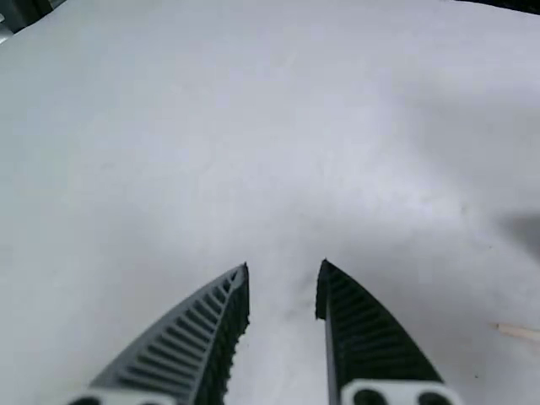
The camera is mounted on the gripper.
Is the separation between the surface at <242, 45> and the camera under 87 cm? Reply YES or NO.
YES
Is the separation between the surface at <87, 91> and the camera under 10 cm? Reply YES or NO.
NO
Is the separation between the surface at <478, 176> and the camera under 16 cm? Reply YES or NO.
NO
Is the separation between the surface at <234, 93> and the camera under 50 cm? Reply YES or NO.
YES
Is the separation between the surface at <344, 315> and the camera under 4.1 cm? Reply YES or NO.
NO
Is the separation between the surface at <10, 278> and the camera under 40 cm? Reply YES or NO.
YES
